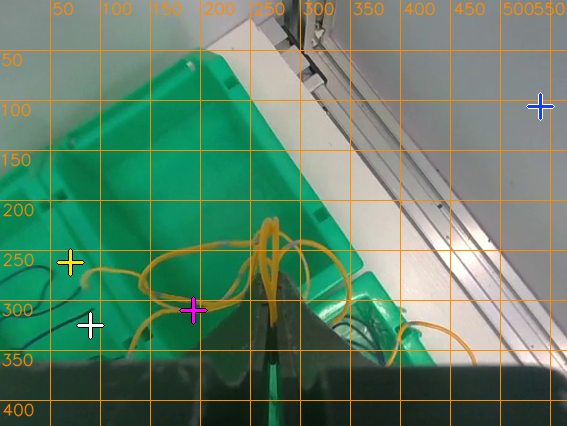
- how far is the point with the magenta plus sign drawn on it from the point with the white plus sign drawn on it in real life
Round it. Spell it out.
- eight centimetres
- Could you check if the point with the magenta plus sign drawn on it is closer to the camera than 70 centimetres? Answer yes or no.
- yes
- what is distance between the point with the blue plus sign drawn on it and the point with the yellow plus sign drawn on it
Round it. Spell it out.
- twenty-five centimetres
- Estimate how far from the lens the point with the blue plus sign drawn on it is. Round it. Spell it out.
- twenty-one centimetres
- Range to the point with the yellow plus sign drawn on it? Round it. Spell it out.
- twenty-two centimetres
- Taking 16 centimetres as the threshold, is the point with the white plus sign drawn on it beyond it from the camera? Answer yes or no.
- yes
